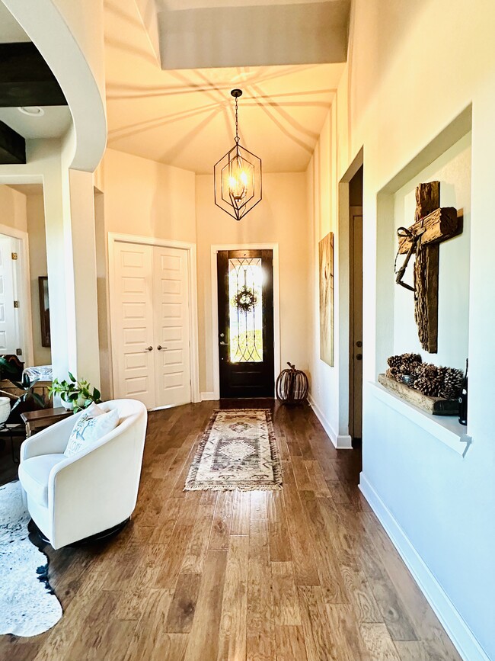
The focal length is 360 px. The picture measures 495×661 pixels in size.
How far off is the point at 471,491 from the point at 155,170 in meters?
4.90

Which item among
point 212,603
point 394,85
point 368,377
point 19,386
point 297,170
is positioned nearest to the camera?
point 212,603

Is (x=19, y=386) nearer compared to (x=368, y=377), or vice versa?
(x=368, y=377)

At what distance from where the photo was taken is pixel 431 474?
171cm

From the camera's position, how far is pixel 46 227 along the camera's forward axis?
11.7 feet

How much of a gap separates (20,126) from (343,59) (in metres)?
2.89

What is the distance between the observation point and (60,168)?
356 cm

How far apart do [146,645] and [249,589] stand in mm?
512

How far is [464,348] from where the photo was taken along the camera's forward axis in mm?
1695

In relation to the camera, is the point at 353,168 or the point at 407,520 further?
the point at 353,168

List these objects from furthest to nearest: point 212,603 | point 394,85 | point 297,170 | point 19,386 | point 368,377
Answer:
point 297,170 > point 19,386 > point 368,377 > point 394,85 > point 212,603

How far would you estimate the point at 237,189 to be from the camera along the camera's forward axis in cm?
372

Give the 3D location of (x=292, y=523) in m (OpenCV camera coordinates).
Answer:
(0.29, 1.24, 2.30)

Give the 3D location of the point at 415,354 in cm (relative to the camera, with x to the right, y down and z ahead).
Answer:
(100, 14, 214)

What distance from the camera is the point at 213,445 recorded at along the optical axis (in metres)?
3.65

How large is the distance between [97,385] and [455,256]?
3.14 m

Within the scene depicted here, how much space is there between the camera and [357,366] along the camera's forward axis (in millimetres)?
3797

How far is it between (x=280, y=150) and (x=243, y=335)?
2614mm

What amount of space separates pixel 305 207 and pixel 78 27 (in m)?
4.01

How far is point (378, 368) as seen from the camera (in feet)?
8.18

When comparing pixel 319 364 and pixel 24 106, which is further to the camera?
pixel 319 364

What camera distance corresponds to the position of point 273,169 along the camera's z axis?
5.23 meters

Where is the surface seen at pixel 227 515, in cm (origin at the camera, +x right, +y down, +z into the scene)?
(-14, 124, 241)
